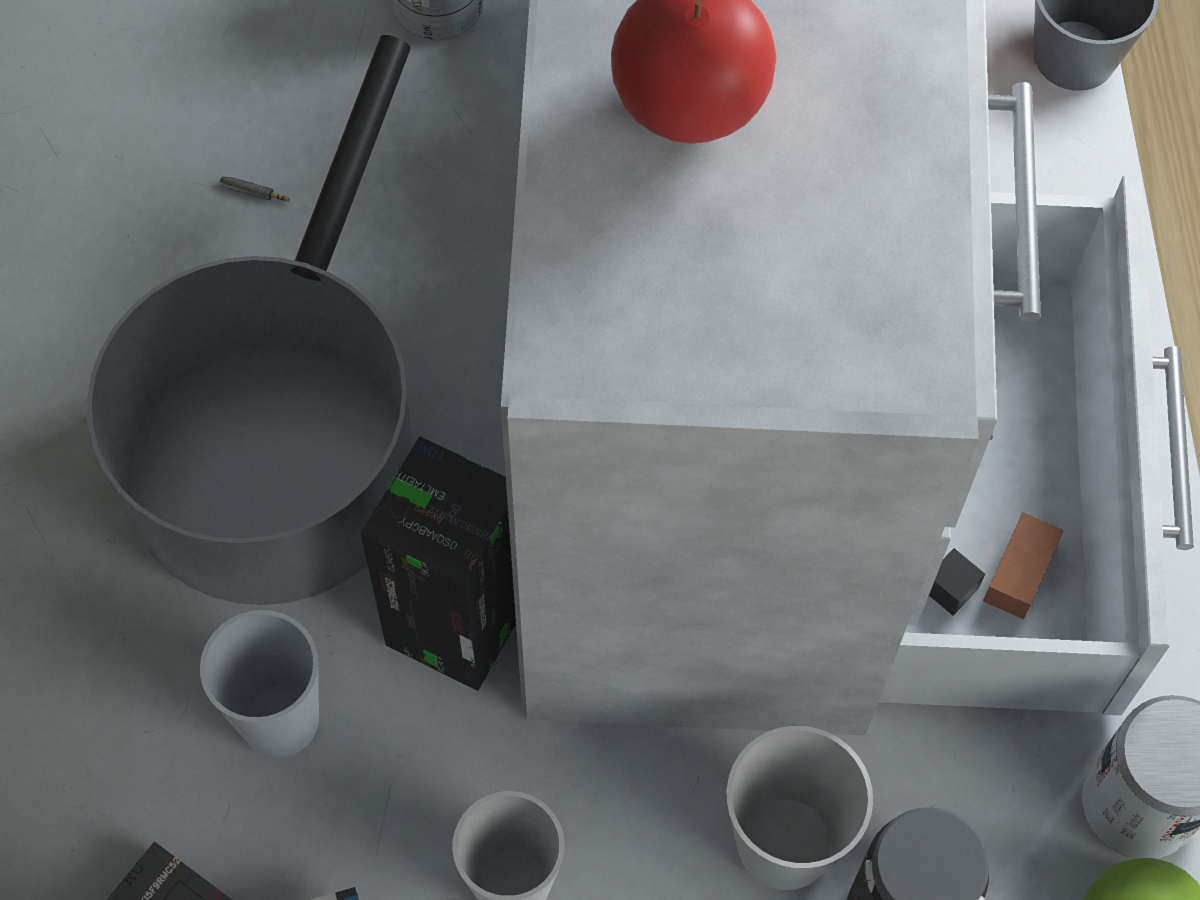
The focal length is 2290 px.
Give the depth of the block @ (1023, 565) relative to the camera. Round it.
The block @ (1023, 565) sits 1.5m from the camera.
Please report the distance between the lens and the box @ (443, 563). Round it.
Relative to the camera, the box @ (443, 563) sits at a depth of 1.3m.
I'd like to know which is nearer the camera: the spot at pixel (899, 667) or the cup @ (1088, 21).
Of the spot at pixel (899, 667) and the cup @ (1088, 21), the camera is closer to the spot at pixel (899, 667).
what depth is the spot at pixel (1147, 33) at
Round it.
The spot at pixel (1147, 33) has a depth from the camera of 2.5m.
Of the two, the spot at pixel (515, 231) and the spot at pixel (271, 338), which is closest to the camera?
Of the spot at pixel (515, 231) and the spot at pixel (271, 338), the one in front from the camera's view is the spot at pixel (515, 231).
